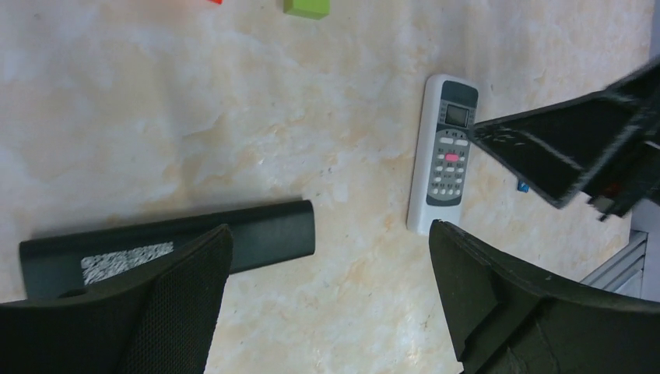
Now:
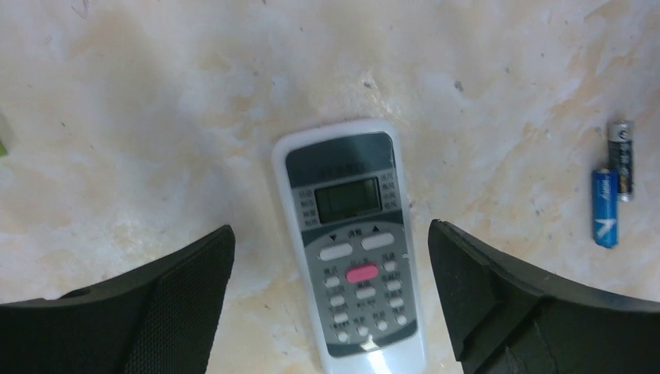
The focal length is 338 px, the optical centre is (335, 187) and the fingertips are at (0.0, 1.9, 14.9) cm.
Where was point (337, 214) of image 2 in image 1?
[451, 121]
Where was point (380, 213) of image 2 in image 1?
[465, 128]
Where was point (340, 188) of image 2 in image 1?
[456, 108]
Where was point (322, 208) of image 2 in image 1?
[448, 115]
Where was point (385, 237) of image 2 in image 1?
[464, 141]
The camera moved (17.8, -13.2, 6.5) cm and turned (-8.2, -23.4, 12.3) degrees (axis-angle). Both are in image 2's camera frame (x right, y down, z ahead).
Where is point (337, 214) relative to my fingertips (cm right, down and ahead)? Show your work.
In image 1: (451, 121)
Lens distortion: small
Without the rotation = (451, 121) rotated by (8.2, 23.4, -12.3) degrees = (623, -7)
Parallax in x = 623 − 337 = 286 px
Pixels from centre = 623 − 335 = 288 px
Depth = (focal length × move right − pixels from centre × move ahead) / parallax = (338 × 17.8 − 288 × 6.5) / 286 = (6016.4 − 1872) / 286 = 4144.4 / 286 = 14.5 cm
Right of the camera = (x − centre x) × depth / focal length = (337 − 335) × 14.5 / 338 = 0.1 cm
Down from the camera = (y − centre y) × depth / focal length = (214 − 187) × 14.5 / 338 = 1.2 cm
From the fingertips = (right, down, depth) − fingertips = (0.1, 1.2, 14.5) − (0.0, 1.9, 14.9) = (0.1, -0.7, -0.4) cm
Between the fingers? yes
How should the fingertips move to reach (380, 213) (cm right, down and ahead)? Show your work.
In image 1: (465, 128)
Lens distortion: small
Without the rotation = (465, 128) rotated by (8.2, 23.4, -12.3) degrees = (648, -5)
Parallax in x = 648 − 380 = 268 px
Pixels from centre = 648 − 335 = 313 px
Depth = (focal length × move right − pixels from centre × move ahead) / parallax = (338 × 17.8 − 313 × 6.5) / 268 = (6016.4 − 2034.5) / 268 = 3981.9 / 268 = 14.9 cm
Right of the camera = (x − centre x) × depth / focal length = (380 − 335) × 14.9 / 338 = 2.0 cm
Down from the camera = (y − centre y) × depth / focal length = (213 − 187) × 14.9 / 338 = 1.1 cm
From the fingertips = (right, down, depth) − fingertips = (2.0, 1.1, 14.9) − (0.0, 1.9, 14.9) = (2.0, -0.8, 0.0) cm
Between the fingers? maybe
